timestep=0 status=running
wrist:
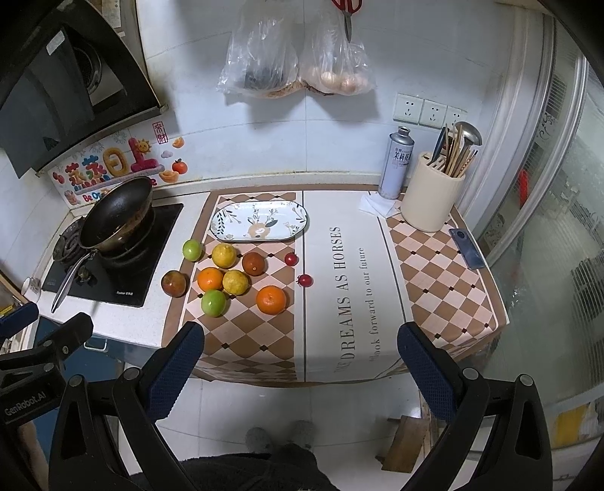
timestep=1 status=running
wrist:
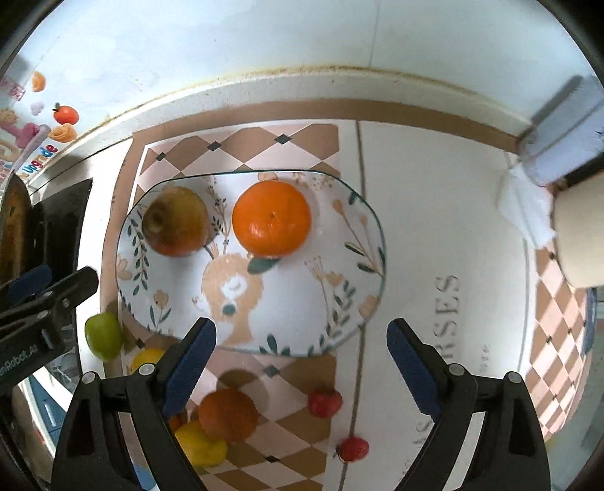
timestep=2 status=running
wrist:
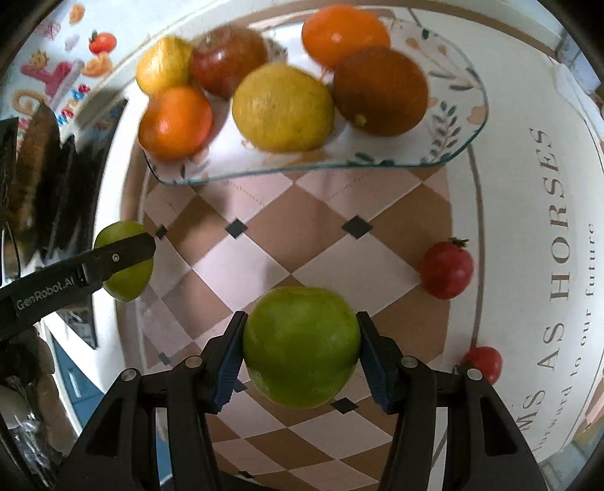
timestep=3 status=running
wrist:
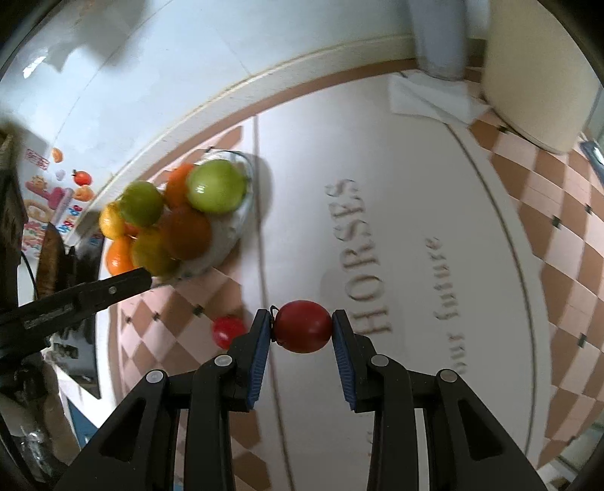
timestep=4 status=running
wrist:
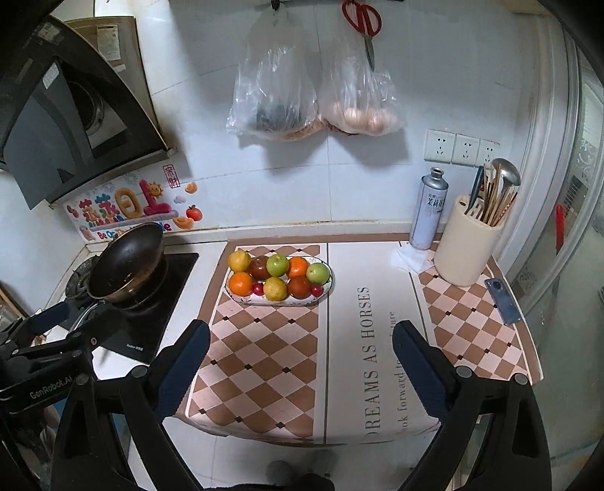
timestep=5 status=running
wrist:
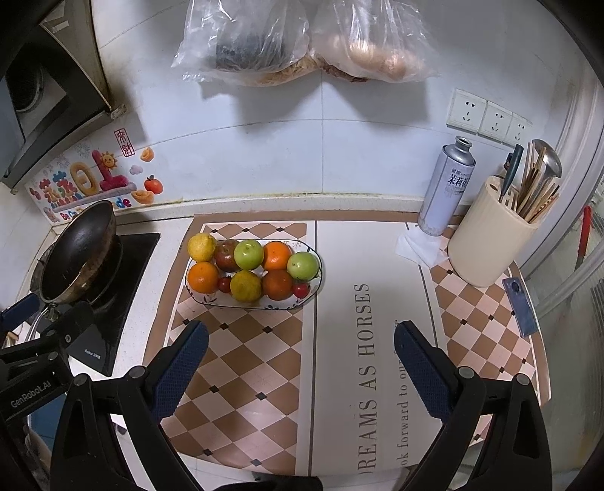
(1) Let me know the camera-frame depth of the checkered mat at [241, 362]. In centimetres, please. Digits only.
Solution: 36.1
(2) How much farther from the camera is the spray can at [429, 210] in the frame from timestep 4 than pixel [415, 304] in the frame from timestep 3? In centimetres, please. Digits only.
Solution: 38.6
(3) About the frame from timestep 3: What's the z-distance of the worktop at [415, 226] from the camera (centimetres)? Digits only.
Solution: 17.4
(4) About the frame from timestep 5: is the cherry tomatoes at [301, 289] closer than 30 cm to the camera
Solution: no
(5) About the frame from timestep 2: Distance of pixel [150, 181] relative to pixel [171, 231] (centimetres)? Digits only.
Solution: 7.0
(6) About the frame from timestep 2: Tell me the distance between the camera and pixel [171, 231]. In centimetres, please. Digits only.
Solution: 17.9
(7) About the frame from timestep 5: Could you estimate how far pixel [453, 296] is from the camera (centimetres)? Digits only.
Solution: 40.6
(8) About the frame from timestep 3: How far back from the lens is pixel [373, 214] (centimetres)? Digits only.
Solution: 19.1
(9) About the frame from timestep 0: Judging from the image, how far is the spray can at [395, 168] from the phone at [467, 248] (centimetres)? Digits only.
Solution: 33.2
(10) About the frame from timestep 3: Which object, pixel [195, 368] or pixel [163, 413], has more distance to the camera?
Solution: pixel [195, 368]
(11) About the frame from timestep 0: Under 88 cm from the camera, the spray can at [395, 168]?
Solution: yes
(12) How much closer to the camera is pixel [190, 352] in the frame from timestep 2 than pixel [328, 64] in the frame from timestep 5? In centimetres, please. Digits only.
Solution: 10.7
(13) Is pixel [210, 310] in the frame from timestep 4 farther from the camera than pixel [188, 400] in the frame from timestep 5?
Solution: yes
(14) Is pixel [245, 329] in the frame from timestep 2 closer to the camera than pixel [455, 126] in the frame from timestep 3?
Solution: yes
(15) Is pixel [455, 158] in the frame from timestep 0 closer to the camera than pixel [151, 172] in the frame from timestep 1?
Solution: no
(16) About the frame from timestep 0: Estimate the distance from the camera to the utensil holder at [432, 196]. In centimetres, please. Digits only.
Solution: 53.9
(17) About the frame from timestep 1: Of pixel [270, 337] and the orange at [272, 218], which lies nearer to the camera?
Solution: orange at [272, 218]
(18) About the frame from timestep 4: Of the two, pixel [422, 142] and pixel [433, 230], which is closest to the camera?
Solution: pixel [422, 142]
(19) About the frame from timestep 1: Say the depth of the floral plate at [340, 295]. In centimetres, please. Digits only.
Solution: 19.6
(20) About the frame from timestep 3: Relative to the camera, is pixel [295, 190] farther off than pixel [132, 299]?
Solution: no
